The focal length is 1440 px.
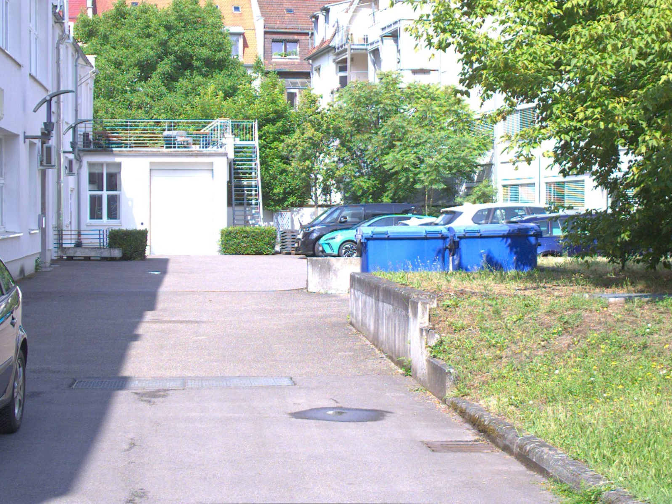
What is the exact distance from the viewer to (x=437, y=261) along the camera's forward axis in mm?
20188

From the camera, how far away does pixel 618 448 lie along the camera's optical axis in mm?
9143

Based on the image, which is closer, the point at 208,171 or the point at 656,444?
the point at 656,444

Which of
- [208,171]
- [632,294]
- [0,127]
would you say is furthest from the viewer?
[208,171]

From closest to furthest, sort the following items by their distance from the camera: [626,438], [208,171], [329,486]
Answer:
1. [329,486]
2. [626,438]
3. [208,171]

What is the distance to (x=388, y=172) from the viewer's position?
62.8 metres

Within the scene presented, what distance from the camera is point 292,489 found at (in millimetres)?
8720

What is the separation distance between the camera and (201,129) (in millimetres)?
67503

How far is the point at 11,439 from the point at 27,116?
67.0 feet

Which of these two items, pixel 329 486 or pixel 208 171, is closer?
pixel 329 486

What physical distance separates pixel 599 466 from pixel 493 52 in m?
6.75

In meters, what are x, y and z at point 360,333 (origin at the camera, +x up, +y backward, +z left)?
(-1.06, -18.92, -0.32)

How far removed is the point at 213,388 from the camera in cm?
1378

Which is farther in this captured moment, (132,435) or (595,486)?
(132,435)

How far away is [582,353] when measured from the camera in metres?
12.7

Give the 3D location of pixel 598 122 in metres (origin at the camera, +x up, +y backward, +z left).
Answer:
(1.26, -14.07, -2.56)

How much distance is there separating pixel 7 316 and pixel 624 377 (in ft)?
17.0

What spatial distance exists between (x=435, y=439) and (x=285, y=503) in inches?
116

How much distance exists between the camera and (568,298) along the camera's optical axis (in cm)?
1520

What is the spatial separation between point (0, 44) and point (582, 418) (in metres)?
17.7

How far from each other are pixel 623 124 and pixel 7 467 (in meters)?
6.27

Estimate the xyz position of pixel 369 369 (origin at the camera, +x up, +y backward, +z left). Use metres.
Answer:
(-1.24, -15.27, -0.35)

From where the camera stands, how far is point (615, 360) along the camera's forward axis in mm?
12062
